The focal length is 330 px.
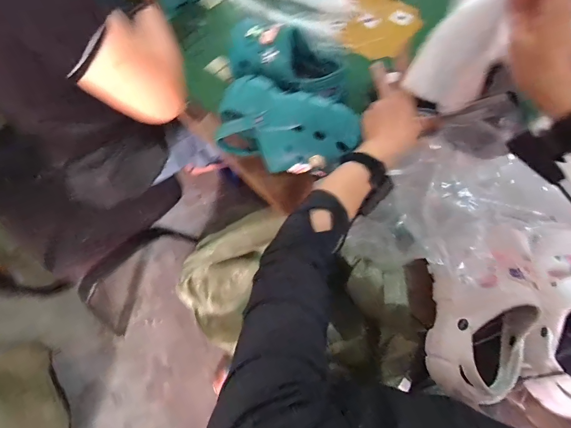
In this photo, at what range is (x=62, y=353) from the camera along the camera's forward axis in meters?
1.013

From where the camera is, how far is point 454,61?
408mm

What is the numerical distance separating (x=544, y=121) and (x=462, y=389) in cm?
34.0

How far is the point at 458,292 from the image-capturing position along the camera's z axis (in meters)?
0.472

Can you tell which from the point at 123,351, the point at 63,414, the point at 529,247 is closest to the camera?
the point at 529,247

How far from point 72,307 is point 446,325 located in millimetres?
1086

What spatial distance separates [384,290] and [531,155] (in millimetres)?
289

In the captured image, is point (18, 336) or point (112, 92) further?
point (18, 336)

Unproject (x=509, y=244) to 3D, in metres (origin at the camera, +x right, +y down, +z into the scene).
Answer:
(0.328, 0.044, 0.486)

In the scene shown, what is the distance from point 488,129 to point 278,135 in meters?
0.306

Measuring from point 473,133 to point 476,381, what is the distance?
34.2 cm

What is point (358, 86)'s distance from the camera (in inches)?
23.92

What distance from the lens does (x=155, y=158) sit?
2.557 feet

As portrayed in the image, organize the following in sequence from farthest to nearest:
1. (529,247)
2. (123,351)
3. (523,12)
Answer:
(123,351), (529,247), (523,12)

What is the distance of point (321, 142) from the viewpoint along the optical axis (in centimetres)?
51.7

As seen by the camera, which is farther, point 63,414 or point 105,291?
point 105,291

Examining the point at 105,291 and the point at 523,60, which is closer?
the point at 523,60

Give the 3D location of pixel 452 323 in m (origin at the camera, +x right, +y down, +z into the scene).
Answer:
(0.232, 0.153, 0.462)

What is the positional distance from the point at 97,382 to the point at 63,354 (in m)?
0.133

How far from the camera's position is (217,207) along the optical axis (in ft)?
4.027

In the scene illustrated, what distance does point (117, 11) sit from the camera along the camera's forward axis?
1.536ft

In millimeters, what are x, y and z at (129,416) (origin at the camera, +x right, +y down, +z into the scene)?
(-461, 602, 985)

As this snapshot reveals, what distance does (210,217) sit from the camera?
1.220 meters
